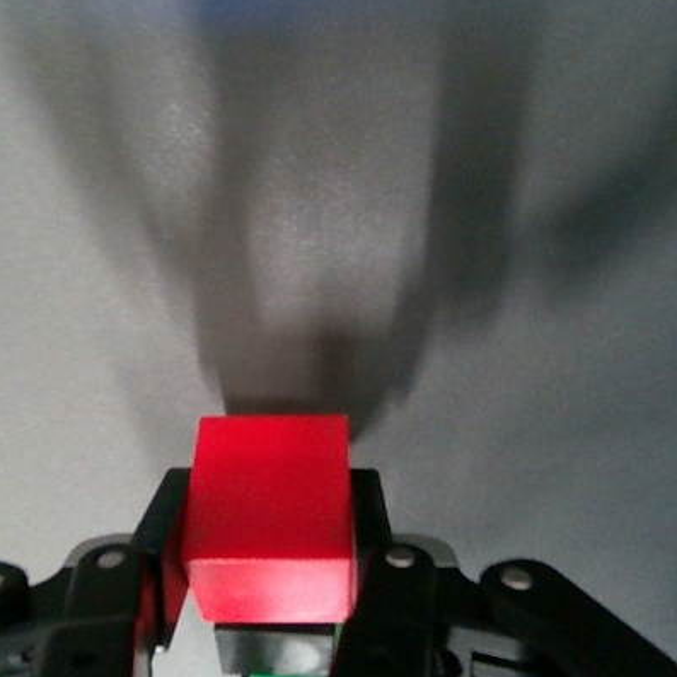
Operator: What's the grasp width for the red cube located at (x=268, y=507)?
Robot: roughly 3.5 cm
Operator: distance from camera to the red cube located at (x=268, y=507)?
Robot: roughly 13.7 cm
